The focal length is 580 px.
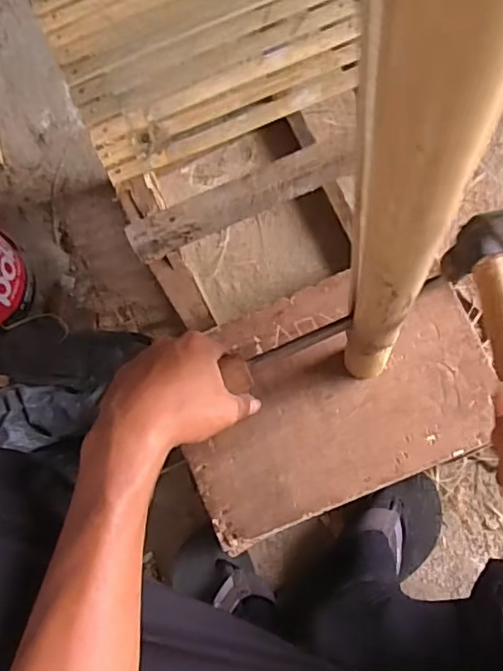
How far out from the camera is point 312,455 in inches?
22.36

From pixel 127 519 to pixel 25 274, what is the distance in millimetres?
587

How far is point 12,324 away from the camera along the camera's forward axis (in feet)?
2.781

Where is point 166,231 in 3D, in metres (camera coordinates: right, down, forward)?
(-0.071, -0.078, 0.531)

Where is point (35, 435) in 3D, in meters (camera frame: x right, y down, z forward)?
(-0.260, 0.134, 0.703)

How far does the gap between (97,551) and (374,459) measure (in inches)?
12.31

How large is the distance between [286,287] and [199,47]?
0.330 m

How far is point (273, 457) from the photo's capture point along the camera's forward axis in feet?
1.884

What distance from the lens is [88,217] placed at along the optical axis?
93.3 cm

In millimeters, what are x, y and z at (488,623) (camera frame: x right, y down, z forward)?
(232, 286, 508)

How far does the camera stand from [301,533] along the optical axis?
2.433 ft

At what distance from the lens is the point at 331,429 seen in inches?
22.53

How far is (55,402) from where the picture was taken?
733mm

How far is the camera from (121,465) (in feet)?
1.163

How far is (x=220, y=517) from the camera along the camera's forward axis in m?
0.559

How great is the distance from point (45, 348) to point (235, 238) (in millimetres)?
309
